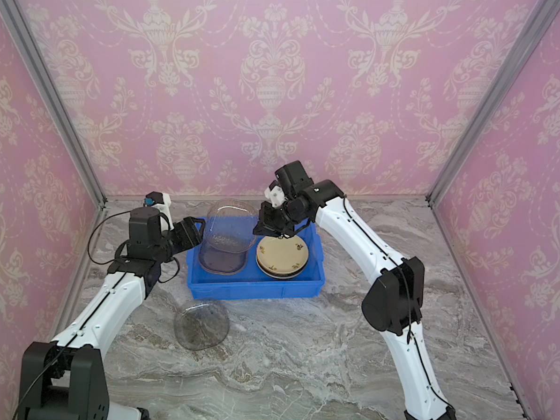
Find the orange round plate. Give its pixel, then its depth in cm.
(265, 272), 100.2 cm
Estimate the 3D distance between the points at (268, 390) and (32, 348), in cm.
55.3
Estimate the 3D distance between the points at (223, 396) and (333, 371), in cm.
27.7
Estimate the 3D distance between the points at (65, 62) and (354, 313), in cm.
101.8
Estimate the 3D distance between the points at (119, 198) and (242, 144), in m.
0.508
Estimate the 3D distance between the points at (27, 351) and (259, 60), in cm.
81.2
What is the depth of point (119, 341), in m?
0.912
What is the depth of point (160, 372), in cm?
86.2
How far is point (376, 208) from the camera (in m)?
1.209
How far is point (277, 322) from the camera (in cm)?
94.0
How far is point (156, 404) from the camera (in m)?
0.817
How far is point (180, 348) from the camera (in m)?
0.892
